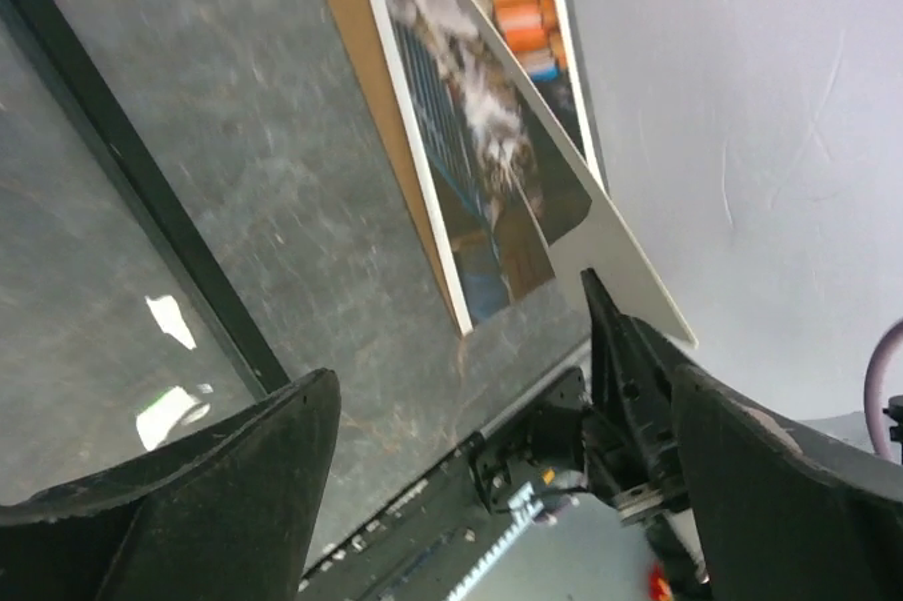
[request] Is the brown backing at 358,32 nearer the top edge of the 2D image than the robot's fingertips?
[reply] yes
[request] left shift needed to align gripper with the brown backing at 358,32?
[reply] yes
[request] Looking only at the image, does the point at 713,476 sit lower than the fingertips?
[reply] yes
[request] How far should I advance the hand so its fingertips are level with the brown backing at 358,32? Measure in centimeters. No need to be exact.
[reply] 36 centimeters
